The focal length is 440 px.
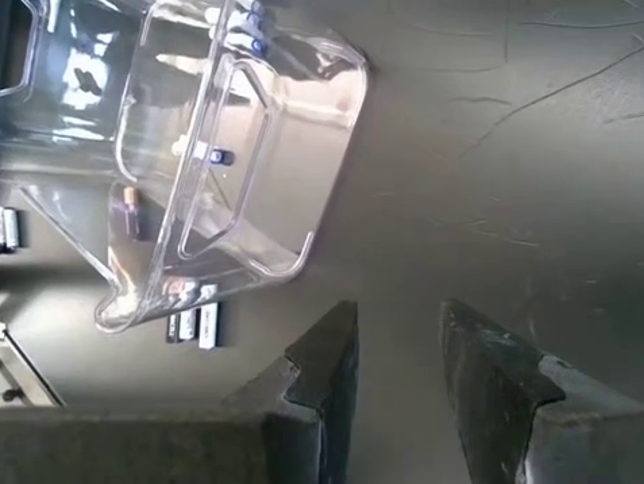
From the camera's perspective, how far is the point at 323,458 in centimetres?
6.4

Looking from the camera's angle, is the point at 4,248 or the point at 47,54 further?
the point at 4,248

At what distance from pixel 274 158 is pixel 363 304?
10.8 centimetres

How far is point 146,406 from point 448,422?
0.262 metres

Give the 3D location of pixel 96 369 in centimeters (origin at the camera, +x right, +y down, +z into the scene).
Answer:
(-20.6, 11.7, 41.4)

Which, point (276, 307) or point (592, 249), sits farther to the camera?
point (276, 307)

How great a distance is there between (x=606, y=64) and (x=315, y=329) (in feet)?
0.546

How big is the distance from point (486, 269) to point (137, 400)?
1.026 ft

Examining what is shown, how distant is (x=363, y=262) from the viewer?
0.237 metres

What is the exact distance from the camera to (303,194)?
10.34 inches

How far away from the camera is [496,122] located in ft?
0.638

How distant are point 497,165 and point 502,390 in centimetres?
15.0

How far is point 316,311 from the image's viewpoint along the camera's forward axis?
25.7 cm

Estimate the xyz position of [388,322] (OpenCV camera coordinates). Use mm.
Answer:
(35, 42, 228)

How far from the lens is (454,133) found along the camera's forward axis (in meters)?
0.206

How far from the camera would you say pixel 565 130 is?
0.177 m

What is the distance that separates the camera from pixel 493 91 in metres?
0.195

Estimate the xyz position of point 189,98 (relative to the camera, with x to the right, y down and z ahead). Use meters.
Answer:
(-0.095, -0.104, 0.325)

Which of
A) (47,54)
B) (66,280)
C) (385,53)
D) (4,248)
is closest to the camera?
(385,53)

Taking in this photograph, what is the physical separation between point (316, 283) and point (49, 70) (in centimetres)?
26.1

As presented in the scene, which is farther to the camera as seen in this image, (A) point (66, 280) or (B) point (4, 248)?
(B) point (4, 248)

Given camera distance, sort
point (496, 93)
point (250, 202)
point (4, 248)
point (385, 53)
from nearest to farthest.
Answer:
point (496, 93) < point (385, 53) < point (250, 202) < point (4, 248)

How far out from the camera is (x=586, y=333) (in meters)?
0.171
